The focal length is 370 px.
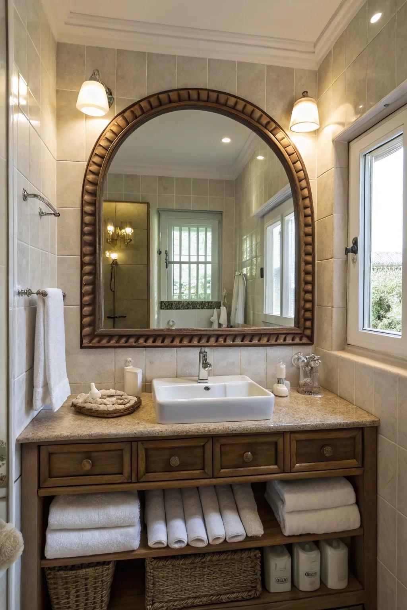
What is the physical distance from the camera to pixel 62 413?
1.55 m

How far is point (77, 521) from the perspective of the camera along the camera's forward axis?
1327 mm

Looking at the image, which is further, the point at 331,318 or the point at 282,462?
the point at 331,318

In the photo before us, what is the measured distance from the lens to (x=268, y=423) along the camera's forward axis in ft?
4.69

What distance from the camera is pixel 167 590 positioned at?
1.42m

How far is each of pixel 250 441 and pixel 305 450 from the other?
0.76 feet

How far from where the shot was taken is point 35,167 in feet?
4.82

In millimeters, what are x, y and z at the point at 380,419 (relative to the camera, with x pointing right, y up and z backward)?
(706, -458, -1465)

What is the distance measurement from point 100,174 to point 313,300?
4.14 feet

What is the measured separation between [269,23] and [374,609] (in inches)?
103

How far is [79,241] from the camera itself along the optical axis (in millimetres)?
1806

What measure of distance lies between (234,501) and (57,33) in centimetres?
227

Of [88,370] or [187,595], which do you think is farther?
[88,370]

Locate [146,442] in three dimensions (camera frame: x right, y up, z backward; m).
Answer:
(-0.21, -0.51, -1.38)

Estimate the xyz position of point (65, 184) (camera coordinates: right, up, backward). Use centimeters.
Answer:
(-67, 59, -180)

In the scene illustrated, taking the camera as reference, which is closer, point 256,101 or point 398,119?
point 398,119

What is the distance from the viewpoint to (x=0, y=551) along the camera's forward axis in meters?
0.95

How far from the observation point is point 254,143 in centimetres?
193

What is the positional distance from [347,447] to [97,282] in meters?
1.33

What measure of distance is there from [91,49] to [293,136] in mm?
1096

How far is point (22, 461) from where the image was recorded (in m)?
1.32
